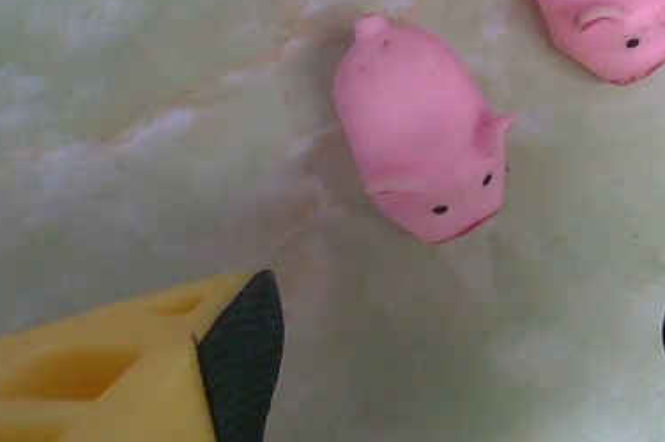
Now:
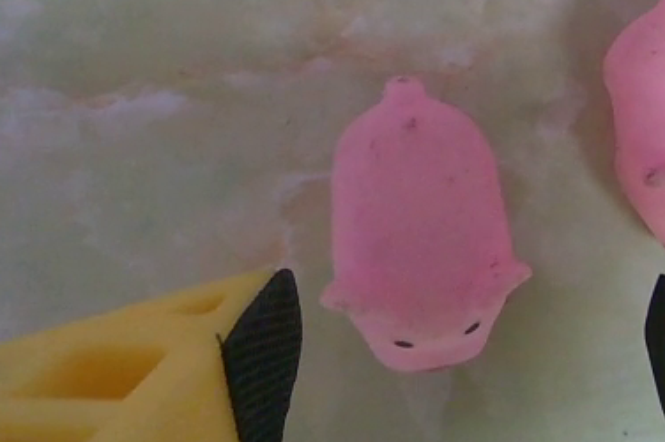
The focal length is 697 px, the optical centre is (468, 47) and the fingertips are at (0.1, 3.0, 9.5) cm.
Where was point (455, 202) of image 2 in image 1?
[440, 88]
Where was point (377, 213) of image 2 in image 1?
[383, 116]
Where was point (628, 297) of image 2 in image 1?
[596, 135]
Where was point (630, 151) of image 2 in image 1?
[556, 15]
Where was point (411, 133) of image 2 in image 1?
[388, 50]
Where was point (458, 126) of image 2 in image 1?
[422, 36]
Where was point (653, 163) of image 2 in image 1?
[574, 12]
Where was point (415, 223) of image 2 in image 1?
[415, 113]
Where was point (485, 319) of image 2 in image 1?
[495, 169]
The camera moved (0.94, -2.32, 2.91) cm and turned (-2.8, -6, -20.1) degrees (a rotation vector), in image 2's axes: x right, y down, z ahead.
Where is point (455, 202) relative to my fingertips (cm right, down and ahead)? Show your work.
In image 1: (440, 88)
Lens distortion: small
Without the rotation = (440, 88) rotated by (2.8, 6, 20.1) degrees = (505, 55)
Shift in y = 55 - 202 = -147 px
Pixels from centre = 55 - 47 = 8 px
Depth = (focal length × move down - pixels from centre × move ahead) / shift = (697 × (-2.32) - 8 × 2.91) / (-147) = (-1617.04 - 23.28) / (-147) = -1640.32 / (-147) = 11.2 cm
Right of the camera = (x - centre x) × depth / focal length = (455 - 468) × 11.2 / 697 = -0.2 cm
Down from the camera = (y - centre y) × depth / focal length = (202 - 47) × 11.2 / 697 = 2.5 cm
From the fingertips = (right, down, depth) - fingertips = (-0.2, 2.5, 11.2) - (0.1, 3.0, 9.5) = (-0.3, -0.5, 1.7) cm
Would closing now pinch that exact spot? no
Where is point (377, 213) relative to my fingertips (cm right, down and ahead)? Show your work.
In image 1: (383, 116)
Lens distortion: small
Without the rotation = (383, 116) rotated by (2.8, 6, 20.1) degrees = (443, 62)
Shift in y = 62 - 213 = -151 px
Pixels from centre = 62 - 47 = 15 px
Depth = (focal length × move down - pixels from centre × move ahead) / shift = (697 × (-2.32) - 15 × 2.91) / (-151) = (-1617.04 - 43.65) / (-151) = -1660.69 / (-151) = 11.0 cm
Right of the camera = (x - centre x) × depth / focal length = (377 - 468) × 11.0 / 697 = -1.4 cm
Down from the camera = (y - centre y) × depth / focal length = (213 - 47) × 11.0 / 697 = 2.6 cm
From the fingertips = (right, down, depth) - fingertips = (-1.4, 2.6, 11.0) - (0.1, 3.0, 9.5) = (-1.5, -0.4, 1.5) cm
Would closing now pinch that exact spot? maybe
